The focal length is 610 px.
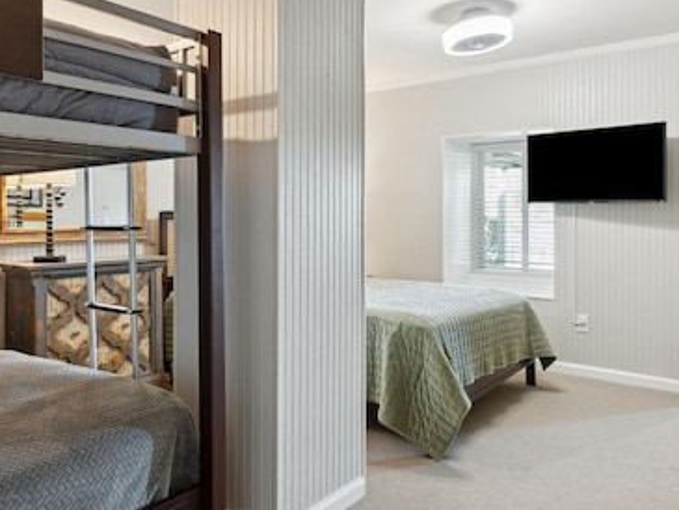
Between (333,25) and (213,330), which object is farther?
(333,25)

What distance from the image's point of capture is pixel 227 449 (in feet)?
8.22

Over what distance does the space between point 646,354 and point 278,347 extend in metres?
3.41

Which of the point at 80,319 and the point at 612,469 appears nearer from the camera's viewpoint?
the point at 612,469

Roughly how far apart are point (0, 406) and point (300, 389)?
1072mm

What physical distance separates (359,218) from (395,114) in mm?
3217

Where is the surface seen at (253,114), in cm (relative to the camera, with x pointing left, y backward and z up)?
(34, -235, 56)

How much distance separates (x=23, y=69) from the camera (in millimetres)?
1438

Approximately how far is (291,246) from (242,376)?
0.56 m

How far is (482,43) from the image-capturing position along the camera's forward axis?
362cm

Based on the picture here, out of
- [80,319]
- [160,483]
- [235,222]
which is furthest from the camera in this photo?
[80,319]

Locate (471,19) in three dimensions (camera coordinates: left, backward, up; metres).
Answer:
(-0.78, -3.57, 1.40)

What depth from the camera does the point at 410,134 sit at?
18.7ft

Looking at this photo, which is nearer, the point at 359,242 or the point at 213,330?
the point at 213,330

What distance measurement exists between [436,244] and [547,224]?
39.0 inches

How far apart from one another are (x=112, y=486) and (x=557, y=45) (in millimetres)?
4235

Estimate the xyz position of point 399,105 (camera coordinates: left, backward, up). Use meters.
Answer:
(-0.56, -5.74, 1.43)

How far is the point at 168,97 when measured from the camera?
1.89 m

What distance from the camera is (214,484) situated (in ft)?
6.80

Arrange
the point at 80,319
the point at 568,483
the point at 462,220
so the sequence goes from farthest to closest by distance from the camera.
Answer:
the point at 462,220 > the point at 80,319 > the point at 568,483

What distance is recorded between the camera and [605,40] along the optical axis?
4404 millimetres

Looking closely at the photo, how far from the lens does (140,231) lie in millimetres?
4787

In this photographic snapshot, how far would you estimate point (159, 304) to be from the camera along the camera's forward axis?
167 inches
